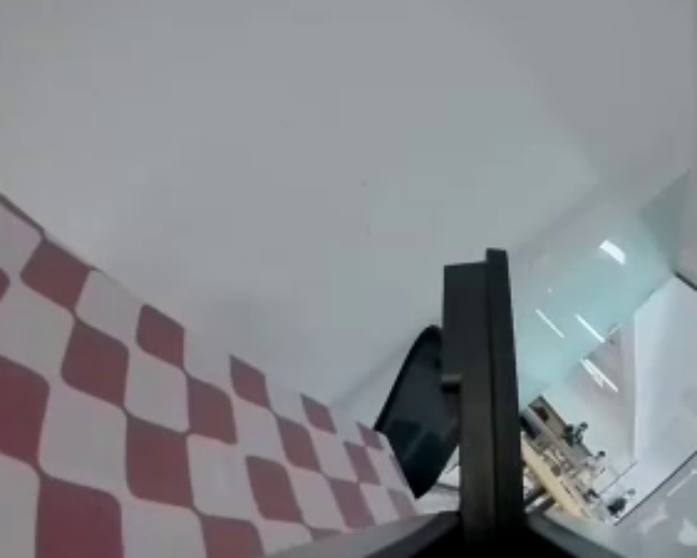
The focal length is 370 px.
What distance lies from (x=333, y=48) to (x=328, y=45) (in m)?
0.013

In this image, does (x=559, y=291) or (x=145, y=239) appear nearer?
(x=145, y=239)

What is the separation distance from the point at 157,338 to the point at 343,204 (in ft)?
2.384

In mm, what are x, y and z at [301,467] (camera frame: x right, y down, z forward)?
(-74, 244, 477)

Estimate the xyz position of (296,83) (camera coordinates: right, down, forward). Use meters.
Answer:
(-0.142, -0.462, 0.898)

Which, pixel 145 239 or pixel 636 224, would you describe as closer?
pixel 145 239

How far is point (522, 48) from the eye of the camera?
0.942 meters

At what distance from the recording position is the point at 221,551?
292mm

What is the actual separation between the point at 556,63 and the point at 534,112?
6.86 inches

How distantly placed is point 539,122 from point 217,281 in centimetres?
109.7

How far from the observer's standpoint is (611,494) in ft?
9.549

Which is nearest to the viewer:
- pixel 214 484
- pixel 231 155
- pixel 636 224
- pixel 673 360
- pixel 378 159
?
pixel 214 484

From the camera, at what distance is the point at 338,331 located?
1.323 m

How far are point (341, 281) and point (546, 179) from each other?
808mm

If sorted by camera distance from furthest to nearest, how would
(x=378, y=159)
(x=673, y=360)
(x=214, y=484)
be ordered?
(x=673, y=360) → (x=378, y=159) → (x=214, y=484)

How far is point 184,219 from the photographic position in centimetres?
100.5

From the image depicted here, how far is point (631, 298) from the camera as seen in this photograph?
1.714 metres

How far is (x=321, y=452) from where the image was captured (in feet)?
1.766

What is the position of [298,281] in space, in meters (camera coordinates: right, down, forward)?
(-0.150, 0.007, 1.189)

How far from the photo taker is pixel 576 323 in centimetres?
169.2

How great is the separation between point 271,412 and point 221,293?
678mm

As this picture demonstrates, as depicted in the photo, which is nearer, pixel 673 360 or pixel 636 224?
pixel 636 224

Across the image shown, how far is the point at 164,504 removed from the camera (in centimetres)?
29.4
